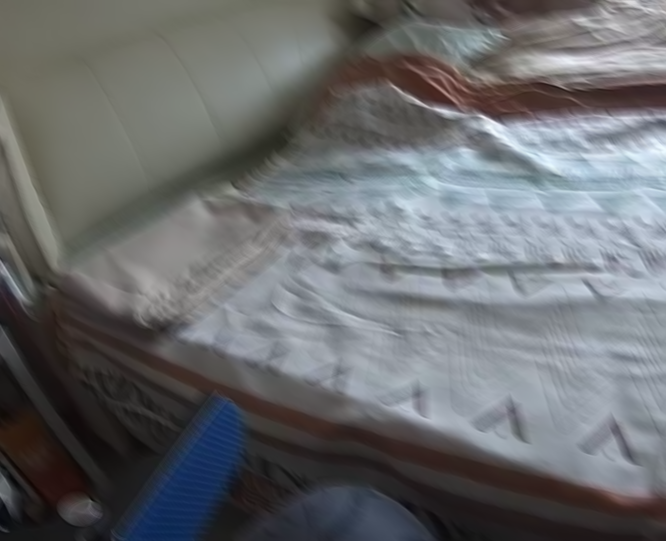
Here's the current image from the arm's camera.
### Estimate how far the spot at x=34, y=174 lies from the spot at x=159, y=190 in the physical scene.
29.1 cm

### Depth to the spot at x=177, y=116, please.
111.4 cm

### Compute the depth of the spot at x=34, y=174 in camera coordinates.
83.3 cm

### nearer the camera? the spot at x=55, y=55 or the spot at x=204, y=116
the spot at x=55, y=55

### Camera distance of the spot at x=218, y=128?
120.4 cm

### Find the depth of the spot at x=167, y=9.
112.7 cm

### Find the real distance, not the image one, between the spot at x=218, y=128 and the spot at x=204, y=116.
4.7 cm

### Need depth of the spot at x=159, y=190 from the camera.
106.8 cm

